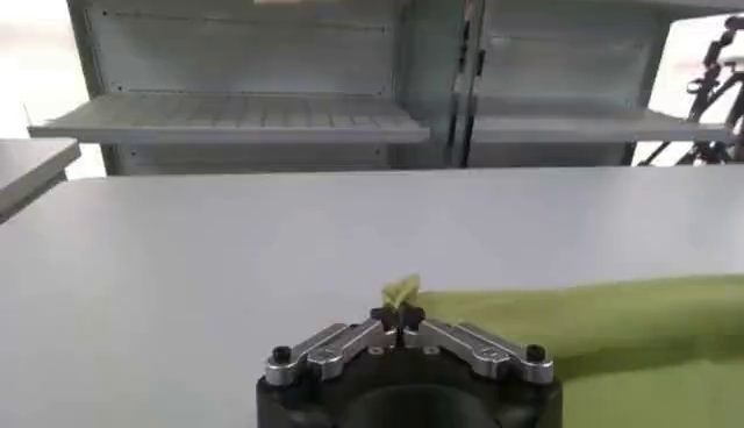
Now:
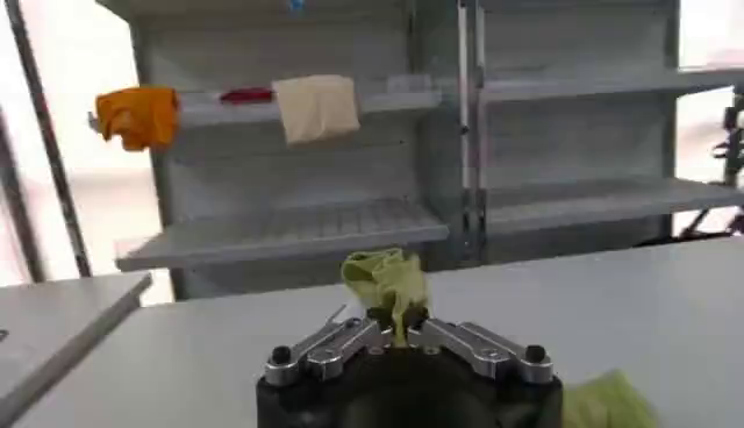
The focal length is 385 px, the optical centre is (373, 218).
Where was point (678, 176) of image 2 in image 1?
[650, 106]
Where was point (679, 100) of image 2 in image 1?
[672, 25]
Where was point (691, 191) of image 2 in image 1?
[660, 122]
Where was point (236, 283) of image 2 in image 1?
[183, 171]
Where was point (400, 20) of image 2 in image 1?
out of view
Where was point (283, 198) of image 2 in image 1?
[240, 78]
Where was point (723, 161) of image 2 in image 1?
[694, 96]
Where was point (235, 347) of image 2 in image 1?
[201, 235]
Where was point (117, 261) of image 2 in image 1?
[31, 129]
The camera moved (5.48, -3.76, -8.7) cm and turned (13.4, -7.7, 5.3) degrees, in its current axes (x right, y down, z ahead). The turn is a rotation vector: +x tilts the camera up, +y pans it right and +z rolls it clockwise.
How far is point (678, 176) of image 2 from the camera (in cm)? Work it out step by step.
Same point in image 1: (650, 106)
Lens distortion: small
Without the rotation = (650, 106) rotated by (-13.4, 7.7, -5.3) degrees = (712, 163)
Shift in x = 712 - 678 = 34 px
Pixels from centre = 712 - 373 = 339 px
Depth = (focal length * move right - pixels from centre * move ahead) / shift = (385 * 5.48 - 339 * (-8.7)) / 34 = (2109.8 - (-2949.3)) / 34 = 5059.1 / 34 = 148.8 cm
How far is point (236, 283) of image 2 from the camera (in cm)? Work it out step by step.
Same point in image 1: (183, 171)
Lens distortion: small
Without the rotation = (183, 171) rotated by (-13.4, 7.7, -5.3) degrees = (244, 276)
Shift in x = 244 - 236 = 8 px, too small to triangulate
Estimated depth ~ 140.7 cm
